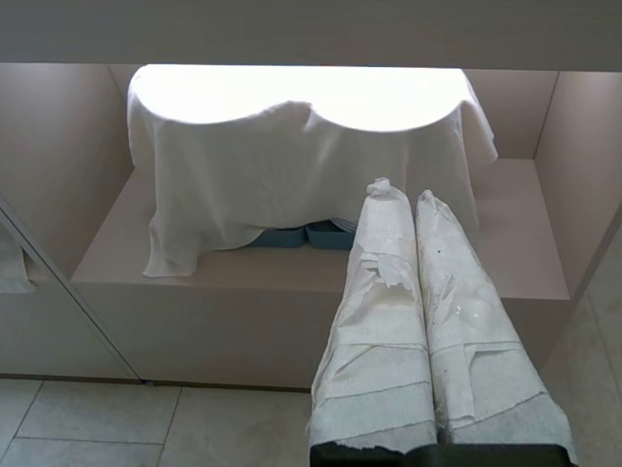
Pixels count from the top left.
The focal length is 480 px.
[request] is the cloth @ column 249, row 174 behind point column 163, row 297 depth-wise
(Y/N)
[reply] N
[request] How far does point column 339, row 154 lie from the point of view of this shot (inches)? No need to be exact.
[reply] About 27 inches from the camera.
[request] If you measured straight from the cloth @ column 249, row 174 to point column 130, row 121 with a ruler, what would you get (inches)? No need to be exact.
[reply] About 9 inches, straight-line.
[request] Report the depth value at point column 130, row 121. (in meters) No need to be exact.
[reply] Maybe 0.79 meters.
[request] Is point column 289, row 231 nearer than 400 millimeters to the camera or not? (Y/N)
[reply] N
